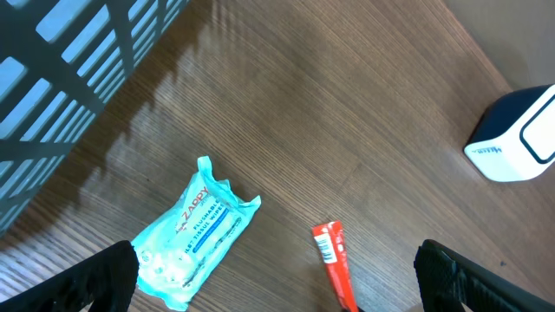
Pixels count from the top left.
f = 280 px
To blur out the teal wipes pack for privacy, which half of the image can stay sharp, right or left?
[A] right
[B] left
A
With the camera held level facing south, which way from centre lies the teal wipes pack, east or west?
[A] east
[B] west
A
